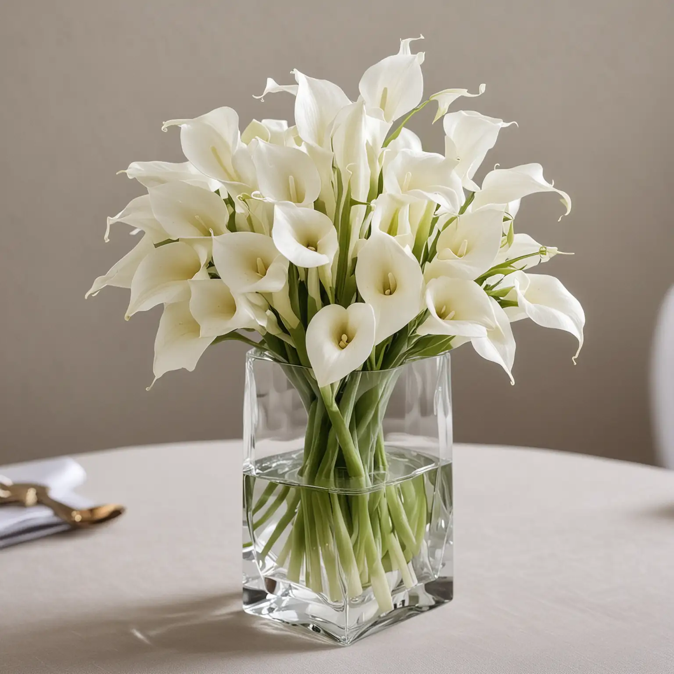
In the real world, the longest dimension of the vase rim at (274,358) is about 15.5cm.
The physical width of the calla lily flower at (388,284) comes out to 4.4cm.
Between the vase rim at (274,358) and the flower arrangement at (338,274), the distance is 9.1cm.
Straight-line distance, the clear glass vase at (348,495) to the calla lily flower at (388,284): 16.3cm.
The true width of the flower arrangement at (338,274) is 38.2cm.
